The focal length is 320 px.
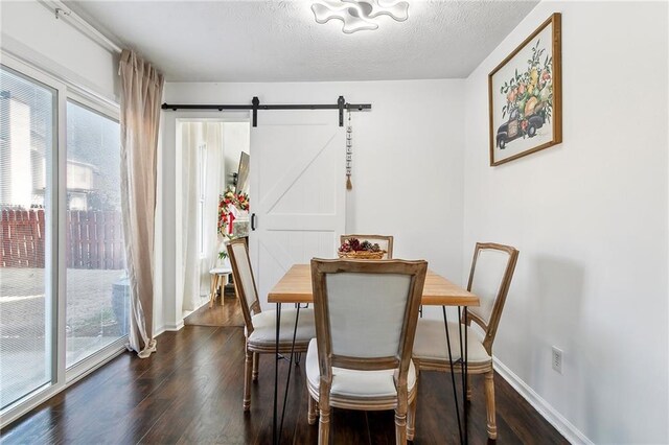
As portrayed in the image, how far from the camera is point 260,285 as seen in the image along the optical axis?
3.14 m

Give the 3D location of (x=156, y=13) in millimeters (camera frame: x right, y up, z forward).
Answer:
(-1148, 1350, 2051)

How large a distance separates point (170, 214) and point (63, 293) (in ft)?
4.13

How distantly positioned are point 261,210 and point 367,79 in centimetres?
163

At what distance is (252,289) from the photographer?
207 cm

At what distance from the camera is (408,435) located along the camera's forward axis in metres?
1.60

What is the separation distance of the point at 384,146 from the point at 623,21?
6.27 ft

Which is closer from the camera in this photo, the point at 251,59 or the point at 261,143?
the point at 251,59

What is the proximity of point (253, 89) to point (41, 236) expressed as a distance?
211cm

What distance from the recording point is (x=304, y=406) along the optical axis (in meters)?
1.88

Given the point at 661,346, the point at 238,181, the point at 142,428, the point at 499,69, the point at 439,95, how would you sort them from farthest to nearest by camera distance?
the point at 238,181
the point at 439,95
the point at 499,69
the point at 142,428
the point at 661,346

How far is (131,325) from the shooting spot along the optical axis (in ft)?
8.36

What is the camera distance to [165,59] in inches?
106

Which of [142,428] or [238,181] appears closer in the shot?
[142,428]

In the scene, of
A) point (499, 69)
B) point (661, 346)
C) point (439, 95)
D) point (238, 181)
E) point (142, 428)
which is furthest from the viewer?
point (238, 181)

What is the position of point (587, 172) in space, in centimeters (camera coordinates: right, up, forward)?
(124, 24, 156)

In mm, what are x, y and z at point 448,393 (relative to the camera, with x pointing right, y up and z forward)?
(742, -1107, 2062)

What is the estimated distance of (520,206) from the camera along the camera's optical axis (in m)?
2.15

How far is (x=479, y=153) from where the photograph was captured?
2783 mm

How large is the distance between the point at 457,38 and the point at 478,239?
1.61 meters

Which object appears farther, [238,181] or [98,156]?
[238,181]

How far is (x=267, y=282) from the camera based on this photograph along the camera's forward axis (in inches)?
124

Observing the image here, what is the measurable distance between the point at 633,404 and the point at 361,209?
2.24 meters
